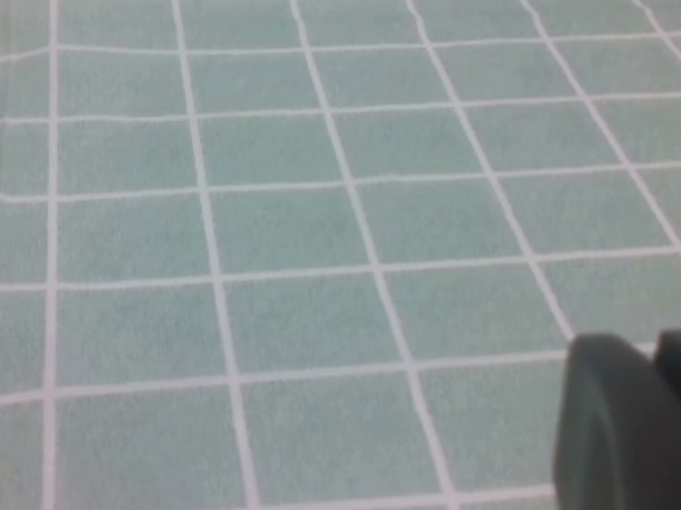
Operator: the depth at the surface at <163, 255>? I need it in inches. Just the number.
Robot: 13.2
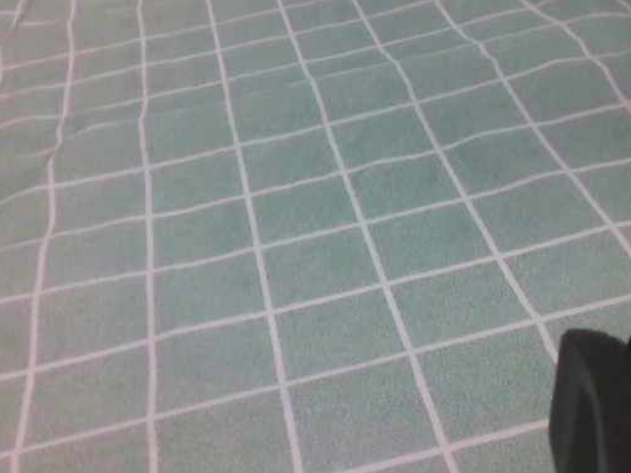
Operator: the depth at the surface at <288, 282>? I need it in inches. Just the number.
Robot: 12.0
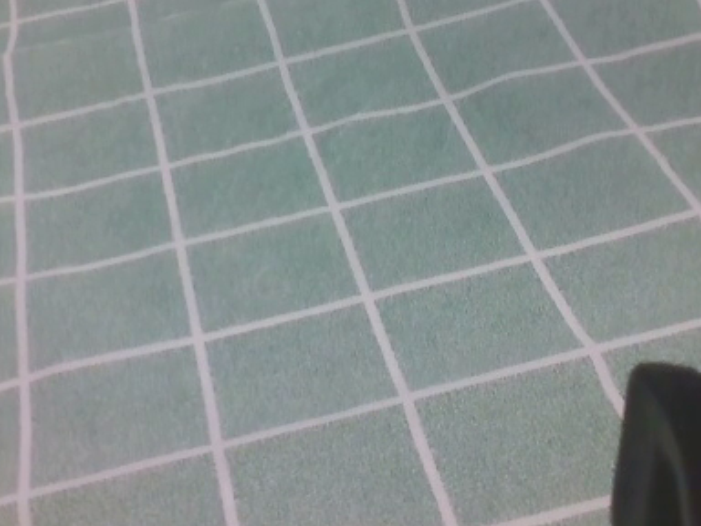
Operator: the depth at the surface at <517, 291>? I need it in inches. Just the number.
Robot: 11.6
